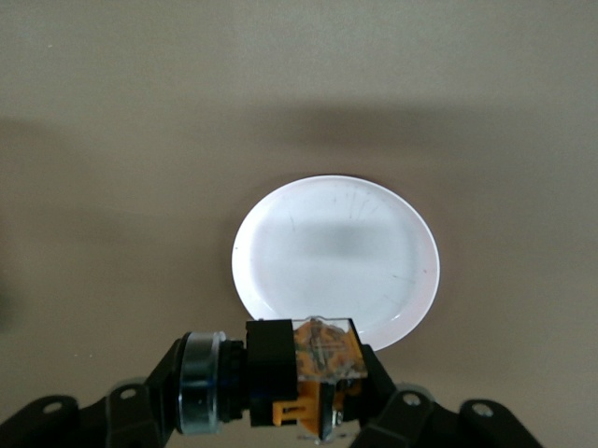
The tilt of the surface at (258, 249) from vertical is 74 deg.
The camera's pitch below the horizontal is 66 deg.
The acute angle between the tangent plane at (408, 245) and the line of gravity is 77 deg.
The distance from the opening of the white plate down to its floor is 14 mm.
